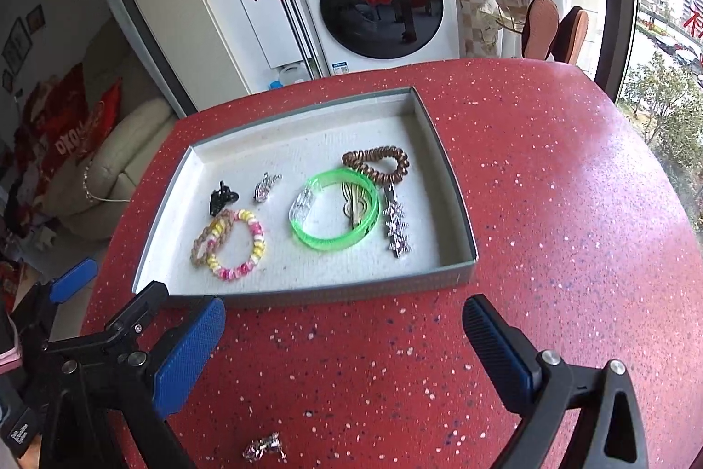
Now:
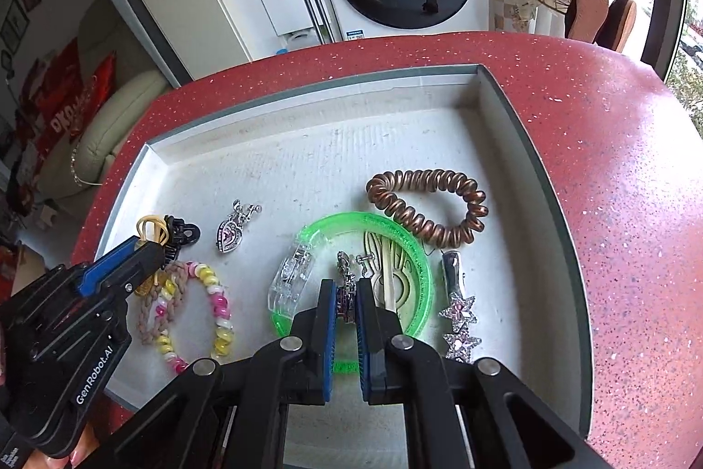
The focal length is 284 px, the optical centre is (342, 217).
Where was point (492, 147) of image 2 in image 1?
[419, 135]
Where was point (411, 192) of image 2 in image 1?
[368, 161]
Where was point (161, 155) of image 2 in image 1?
[200, 156]
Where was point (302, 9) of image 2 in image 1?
[292, 45]
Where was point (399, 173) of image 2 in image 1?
[361, 151]
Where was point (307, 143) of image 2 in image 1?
[307, 143]
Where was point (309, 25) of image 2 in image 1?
[299, 59]
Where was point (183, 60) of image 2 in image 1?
[187, 90]
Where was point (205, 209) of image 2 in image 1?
[239, 185]
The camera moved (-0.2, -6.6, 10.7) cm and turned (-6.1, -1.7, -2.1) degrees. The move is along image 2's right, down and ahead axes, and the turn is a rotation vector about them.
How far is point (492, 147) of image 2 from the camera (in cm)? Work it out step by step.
In image 1: (419, 135)
Lens distortion: too large to triangulate
Depth ≈ 15.5 cm
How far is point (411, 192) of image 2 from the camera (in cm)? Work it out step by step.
In image 1: (368, 161)
Lens distortion: small
With the camera's turn undone = (368, 161) rotated by (6.1, 1.7, 2.1) degrees = (380, 130)
Shift in y = 130 - 192 = -62 px
Pixels from centre = 130 - 217 = -87 px
Depth = (focal length * move down - pixels from centre * move ahead) / shift = (284 * (-6.6) - (-87) * 10.7) / (-62) = (-1874.4 - (-930.9)) / (-62) = -943.5 / (-62) = 15.2 cm
